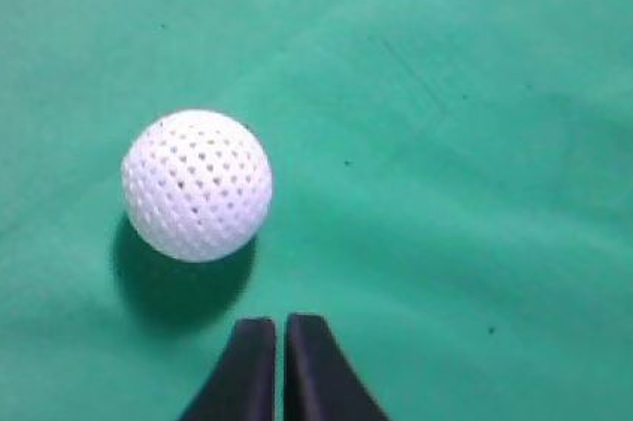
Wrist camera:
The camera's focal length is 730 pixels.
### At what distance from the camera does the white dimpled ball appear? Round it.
7 in

